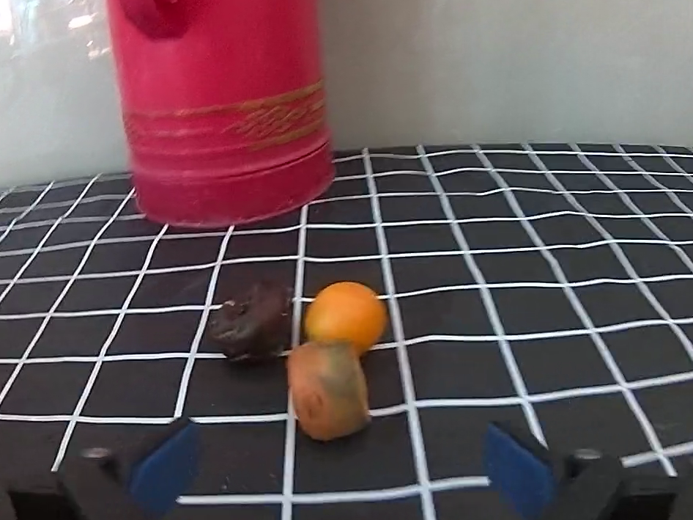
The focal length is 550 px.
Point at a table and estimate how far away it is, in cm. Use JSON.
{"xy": [614, 312], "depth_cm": 24.2}
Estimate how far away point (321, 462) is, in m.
0.182
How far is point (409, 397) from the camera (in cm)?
20.5
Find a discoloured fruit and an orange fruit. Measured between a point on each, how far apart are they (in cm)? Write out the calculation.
Discoloured fruit: at (326, 392), depth ≈ 17.7 cm
Orange fruit: at (346, 316), depth ≈ 20.9 cm
Gap in the image plane ≈ 2.5 cm
Depth gap = 20.9 − 17.7 = 3.2 cm
Total distance = √(gap in the image plane² + depth gap²) = √(2.5² + 3.2²) = 4.1 cm
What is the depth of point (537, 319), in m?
0.241
